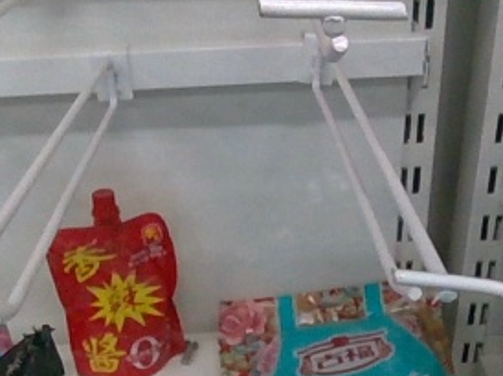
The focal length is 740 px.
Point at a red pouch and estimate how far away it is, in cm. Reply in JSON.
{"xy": [114, 270], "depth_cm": 57.9}
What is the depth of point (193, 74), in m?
0.53
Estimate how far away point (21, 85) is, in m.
0.52
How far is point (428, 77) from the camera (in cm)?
59.5
